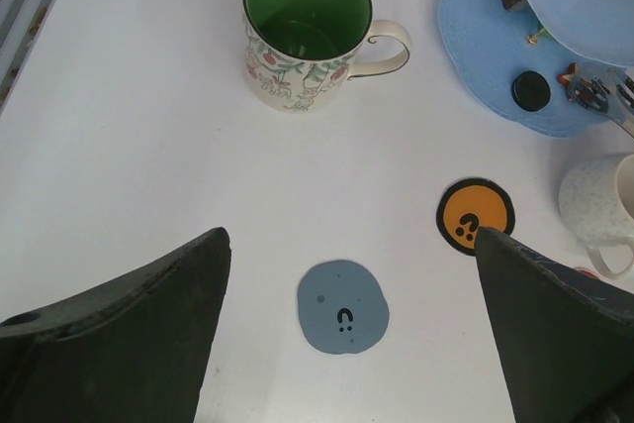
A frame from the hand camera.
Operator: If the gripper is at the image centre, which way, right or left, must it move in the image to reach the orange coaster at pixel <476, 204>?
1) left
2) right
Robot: 2
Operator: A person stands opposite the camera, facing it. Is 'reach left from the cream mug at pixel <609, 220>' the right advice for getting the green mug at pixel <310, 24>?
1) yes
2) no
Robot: 2
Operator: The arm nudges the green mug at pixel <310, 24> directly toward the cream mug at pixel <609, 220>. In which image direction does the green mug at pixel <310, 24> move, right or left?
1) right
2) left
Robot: 1
